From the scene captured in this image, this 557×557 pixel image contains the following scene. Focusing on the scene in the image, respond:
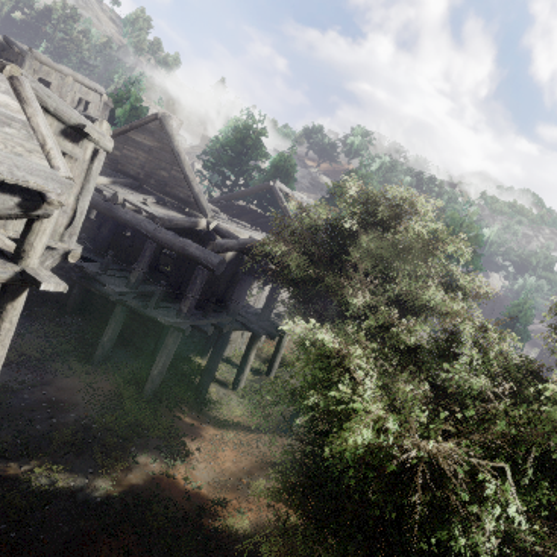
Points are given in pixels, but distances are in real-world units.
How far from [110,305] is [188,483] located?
9.23 metres

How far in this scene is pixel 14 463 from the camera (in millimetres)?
12890

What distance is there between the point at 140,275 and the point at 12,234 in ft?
21.0

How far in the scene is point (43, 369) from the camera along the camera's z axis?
53.8ft

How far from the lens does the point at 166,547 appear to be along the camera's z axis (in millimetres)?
11773

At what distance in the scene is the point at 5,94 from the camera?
9204 mm

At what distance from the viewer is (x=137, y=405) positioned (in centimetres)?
1513

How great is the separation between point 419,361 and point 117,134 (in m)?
18.1

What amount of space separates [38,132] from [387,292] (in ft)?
33.1

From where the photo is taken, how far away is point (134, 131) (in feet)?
71.4

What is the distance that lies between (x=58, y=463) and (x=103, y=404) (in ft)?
7.45

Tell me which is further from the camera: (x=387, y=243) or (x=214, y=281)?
(x=214, y=281)

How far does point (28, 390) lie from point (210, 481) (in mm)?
5864

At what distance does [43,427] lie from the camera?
1403cm

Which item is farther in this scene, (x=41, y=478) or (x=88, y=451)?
(x=88, y=451)

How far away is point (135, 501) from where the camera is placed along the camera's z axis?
12727mm

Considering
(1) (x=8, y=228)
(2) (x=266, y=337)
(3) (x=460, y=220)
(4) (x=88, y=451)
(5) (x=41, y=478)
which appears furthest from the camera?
(3) (x=460, y=220)

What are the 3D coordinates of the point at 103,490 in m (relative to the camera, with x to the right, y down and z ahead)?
(-4.17, 5.26, 12.78)

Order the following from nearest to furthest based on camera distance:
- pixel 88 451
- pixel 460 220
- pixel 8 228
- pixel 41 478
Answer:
1. pixel 8 228
2. pixel 41 478
3. pixel 88 451
4. pixel 460 220

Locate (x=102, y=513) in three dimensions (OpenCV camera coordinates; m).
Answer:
(-4.01, 5.54, 12.18)

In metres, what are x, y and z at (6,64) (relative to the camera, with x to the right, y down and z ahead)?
(-4.88, -3.94, 9.74)

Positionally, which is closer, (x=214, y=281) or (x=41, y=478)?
(x=41, y=478)

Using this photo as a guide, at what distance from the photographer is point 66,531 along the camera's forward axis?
11.6 meters
